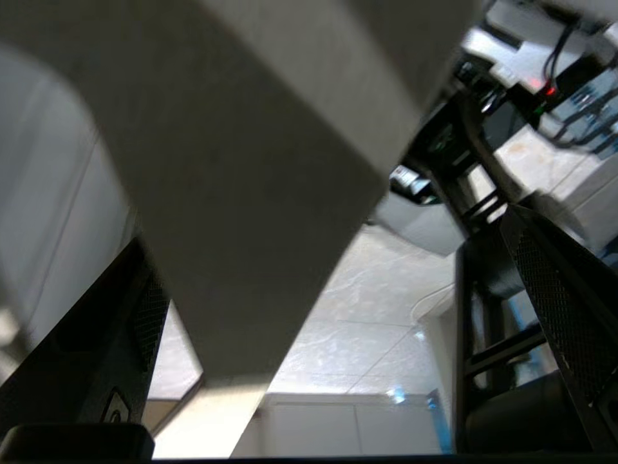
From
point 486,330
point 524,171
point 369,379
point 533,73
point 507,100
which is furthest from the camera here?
point 369,379

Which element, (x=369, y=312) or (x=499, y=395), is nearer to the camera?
(x=499, y=395)

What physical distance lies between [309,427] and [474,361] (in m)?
1.993

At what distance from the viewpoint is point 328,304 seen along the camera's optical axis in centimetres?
165.6

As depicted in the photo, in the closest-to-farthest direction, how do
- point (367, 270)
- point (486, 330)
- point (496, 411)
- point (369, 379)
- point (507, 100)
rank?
point (496, 411)
point (486, 330)
point (507, 100)
point (367, 270)
point (369, 379)

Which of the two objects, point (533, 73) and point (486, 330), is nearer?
point (486, 330)

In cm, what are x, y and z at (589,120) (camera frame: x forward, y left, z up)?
(72.5, -49.3, 19.6)

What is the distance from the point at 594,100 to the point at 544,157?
516mm

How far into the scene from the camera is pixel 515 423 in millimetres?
412

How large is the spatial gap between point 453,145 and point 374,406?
204.8 cm

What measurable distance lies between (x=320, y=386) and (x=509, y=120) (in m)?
1.822

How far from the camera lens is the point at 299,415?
230.3 centimetres

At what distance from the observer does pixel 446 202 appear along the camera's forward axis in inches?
30.54

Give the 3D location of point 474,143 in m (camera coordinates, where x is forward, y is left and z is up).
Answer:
(0.733, -0.290, 0.156)

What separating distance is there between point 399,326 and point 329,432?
86.9 cm

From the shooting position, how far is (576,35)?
66.5cm

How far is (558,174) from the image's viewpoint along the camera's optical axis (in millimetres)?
1230

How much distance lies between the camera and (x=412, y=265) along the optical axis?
1.508 meters

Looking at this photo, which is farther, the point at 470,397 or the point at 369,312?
the point at 369,312

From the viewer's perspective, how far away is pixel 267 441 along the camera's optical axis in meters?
2.223

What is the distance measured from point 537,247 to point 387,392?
8.462 feet

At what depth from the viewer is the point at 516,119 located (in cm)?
93.1

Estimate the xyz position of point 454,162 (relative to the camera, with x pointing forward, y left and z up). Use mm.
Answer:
(808, -282, 136)
